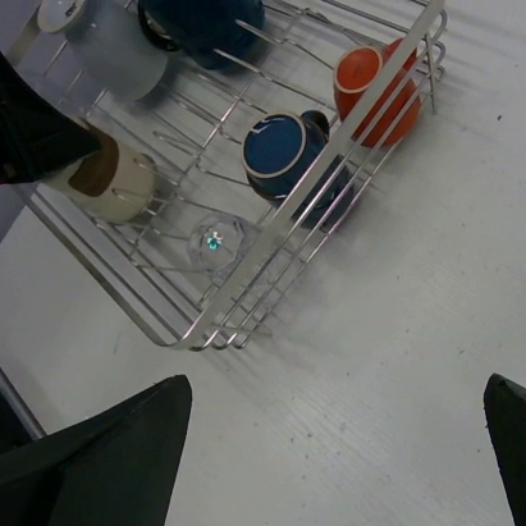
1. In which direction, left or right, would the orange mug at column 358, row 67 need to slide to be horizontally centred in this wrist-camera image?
left
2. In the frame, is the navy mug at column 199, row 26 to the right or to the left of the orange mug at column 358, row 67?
left
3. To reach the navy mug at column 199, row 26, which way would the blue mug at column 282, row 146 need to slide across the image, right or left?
left
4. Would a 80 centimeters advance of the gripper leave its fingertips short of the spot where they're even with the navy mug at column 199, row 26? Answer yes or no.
no
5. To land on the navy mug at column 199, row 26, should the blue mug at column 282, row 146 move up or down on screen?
up
